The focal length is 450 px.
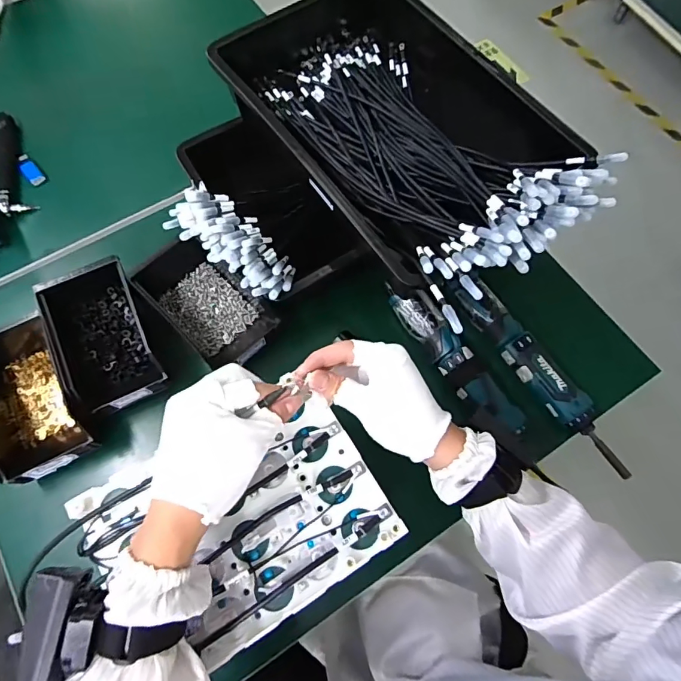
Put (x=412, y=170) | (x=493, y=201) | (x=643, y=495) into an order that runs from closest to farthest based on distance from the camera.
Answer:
(x=493, y=201) < (x=412, y=170) < (x=643, y=495)

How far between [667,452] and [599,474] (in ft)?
1.216

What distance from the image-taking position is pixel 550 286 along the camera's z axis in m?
0.632

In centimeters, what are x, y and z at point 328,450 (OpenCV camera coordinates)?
(-1.1, 10.0, 40.7)

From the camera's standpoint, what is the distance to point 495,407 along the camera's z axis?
1.738 feet

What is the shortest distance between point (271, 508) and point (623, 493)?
2.036 meters

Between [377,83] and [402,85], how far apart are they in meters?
0.039

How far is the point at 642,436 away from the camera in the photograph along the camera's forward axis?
173.1 cm

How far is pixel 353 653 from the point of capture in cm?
54.3

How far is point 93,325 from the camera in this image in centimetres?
57.9

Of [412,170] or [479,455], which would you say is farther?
[412,170]

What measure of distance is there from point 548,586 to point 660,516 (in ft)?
6.127

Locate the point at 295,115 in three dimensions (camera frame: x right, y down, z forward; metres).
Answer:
(-0.062, -0.309, 0.611)

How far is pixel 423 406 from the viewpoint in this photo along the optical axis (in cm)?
37.0

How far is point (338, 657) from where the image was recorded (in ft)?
1.790

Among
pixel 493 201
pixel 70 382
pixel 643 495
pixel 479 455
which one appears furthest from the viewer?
pixel 643 495

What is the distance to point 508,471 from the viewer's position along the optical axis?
0.372 meters

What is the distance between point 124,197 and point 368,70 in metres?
0.425

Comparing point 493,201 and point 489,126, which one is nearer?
point 493,201

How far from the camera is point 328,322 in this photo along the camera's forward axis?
59.8 centimetres

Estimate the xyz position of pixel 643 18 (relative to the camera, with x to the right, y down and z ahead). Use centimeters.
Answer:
(123.2, -131.0, 179.0)

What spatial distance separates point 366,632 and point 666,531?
5.998ft

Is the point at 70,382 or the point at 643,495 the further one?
the point at 643,495
